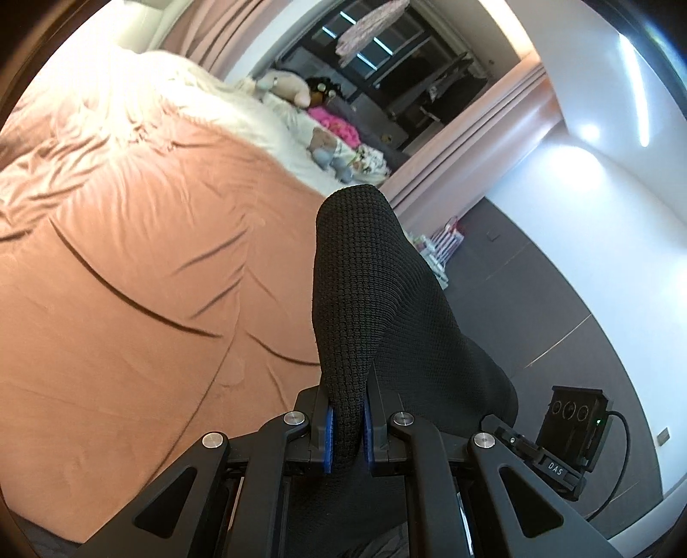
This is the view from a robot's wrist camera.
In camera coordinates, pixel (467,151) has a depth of 145.7 cm.
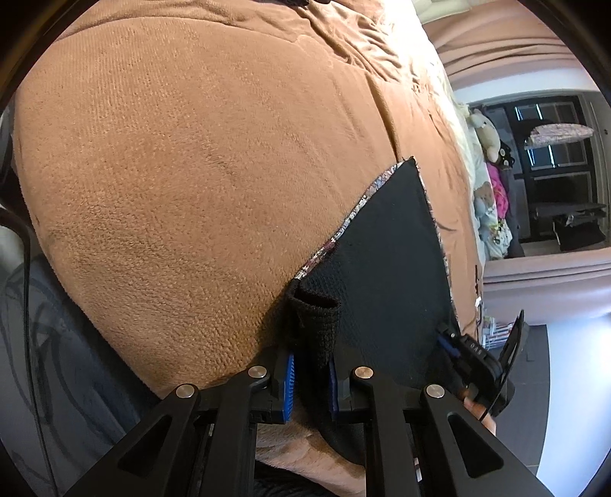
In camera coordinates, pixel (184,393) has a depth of 6.1 cm.
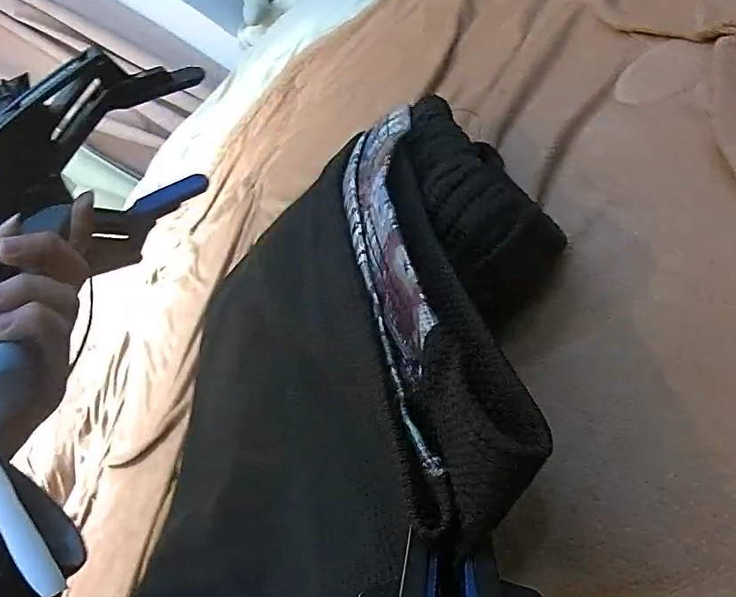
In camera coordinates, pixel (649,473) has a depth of 11.7 cm.
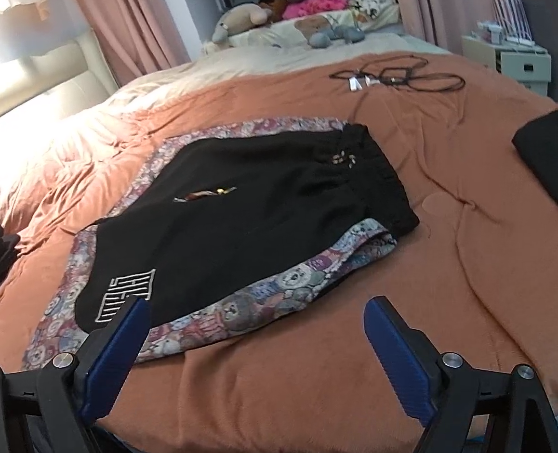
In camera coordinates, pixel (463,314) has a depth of 19.0 cm.
